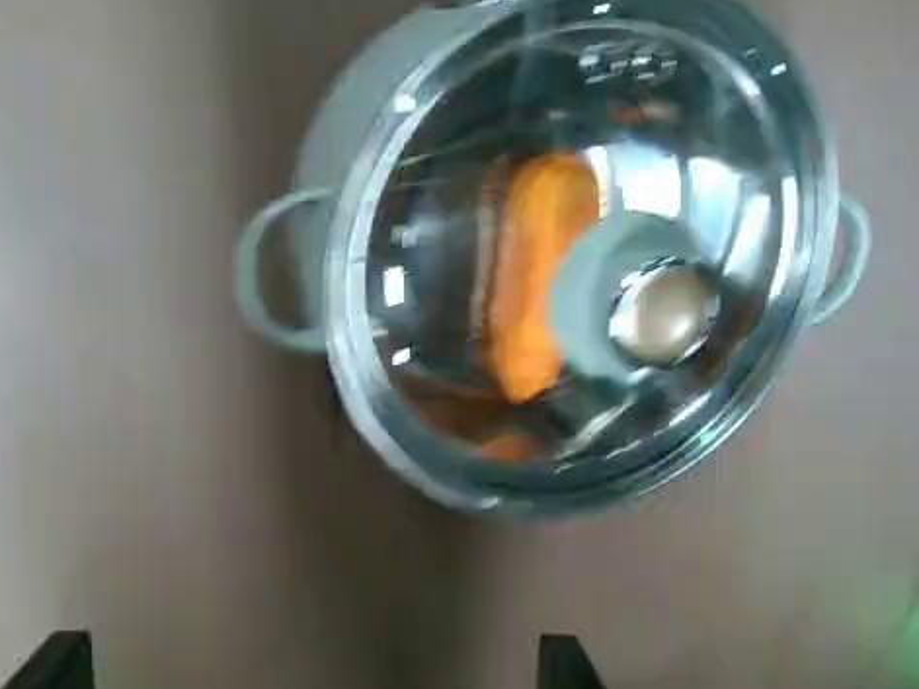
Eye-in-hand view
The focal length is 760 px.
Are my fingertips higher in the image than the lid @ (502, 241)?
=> No.
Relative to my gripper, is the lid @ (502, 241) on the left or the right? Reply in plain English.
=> Pretty sure it's right.
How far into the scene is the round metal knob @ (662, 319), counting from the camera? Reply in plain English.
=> It's 11.6 in away.
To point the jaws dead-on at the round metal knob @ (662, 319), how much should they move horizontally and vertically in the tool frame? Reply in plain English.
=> The offset is 4.8 in right and 2.5 in up.
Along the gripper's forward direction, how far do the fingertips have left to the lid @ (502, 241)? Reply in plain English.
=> 10.3 in ahead.
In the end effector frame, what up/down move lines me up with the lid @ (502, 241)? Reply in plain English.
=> Estimate: 4.0 in up.
